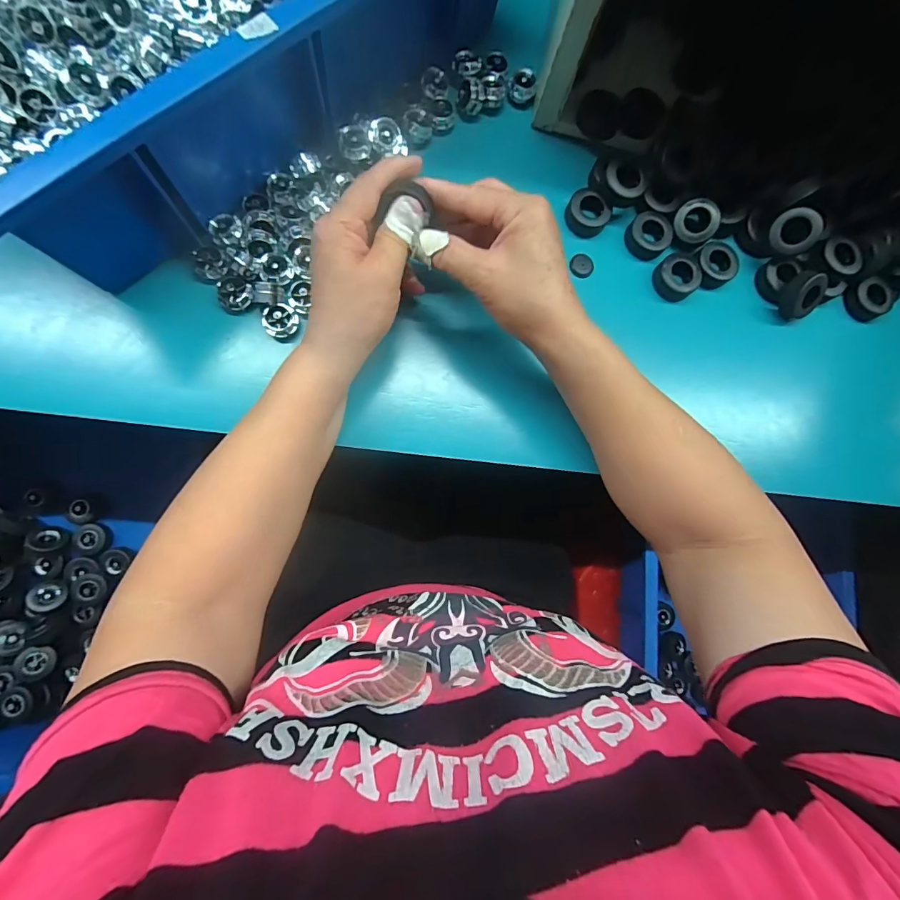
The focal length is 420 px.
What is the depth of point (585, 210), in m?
0.359
